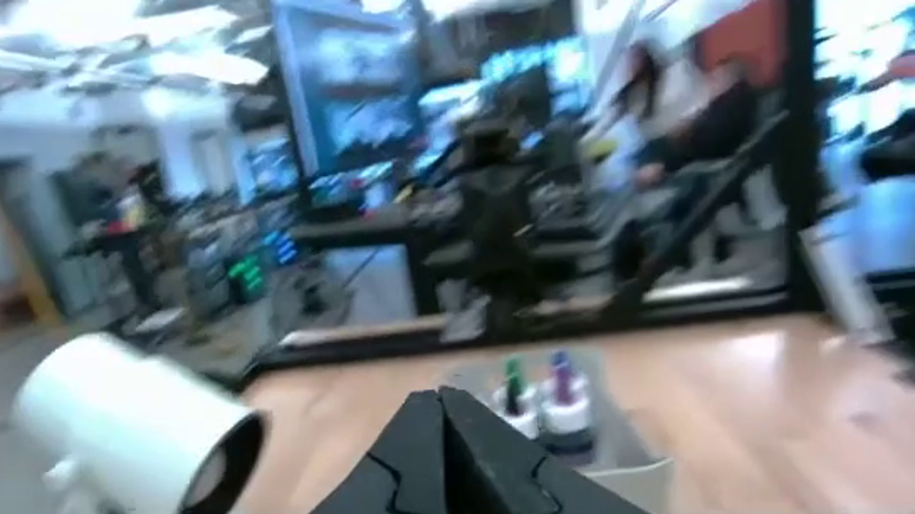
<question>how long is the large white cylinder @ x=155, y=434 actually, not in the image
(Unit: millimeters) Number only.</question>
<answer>175</answer>
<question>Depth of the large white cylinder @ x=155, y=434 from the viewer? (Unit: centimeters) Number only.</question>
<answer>36.3</answer>
